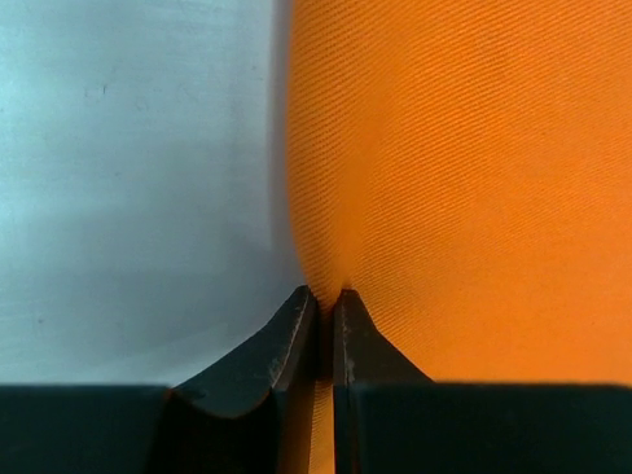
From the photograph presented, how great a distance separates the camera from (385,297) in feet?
0.508

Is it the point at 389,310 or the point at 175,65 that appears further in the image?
the point at 389,310

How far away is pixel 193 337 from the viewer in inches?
5.74

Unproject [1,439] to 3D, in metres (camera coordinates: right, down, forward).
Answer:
(-0.020, 0.013, 0.033)

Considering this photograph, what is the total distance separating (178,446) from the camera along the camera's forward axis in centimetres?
4.3

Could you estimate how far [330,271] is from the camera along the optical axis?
0.143 metres

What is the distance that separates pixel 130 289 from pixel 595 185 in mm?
146

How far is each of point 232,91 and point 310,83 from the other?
0.062 feet

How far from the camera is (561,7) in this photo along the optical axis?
130mm

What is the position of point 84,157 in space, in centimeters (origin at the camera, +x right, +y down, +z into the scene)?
(-5.2, -1.8, 11.7)

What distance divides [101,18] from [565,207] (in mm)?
142

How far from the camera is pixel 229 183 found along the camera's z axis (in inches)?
5.21

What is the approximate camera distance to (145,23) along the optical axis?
112 mm

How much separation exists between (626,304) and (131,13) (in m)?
0.203

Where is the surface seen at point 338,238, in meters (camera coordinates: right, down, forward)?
(0.006, 0.001, 0.141)

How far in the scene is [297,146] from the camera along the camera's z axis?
131 mm

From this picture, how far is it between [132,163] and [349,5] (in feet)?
0.204

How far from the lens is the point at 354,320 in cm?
11.3

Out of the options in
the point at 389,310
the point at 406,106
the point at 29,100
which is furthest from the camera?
the point at 389,310

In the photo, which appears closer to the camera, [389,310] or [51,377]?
[51,377]

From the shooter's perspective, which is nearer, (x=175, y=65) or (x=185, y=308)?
(x=175, y=65)

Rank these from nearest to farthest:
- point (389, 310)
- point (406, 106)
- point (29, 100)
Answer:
point (29, 100)
point (406, 106)
point (389, 310)
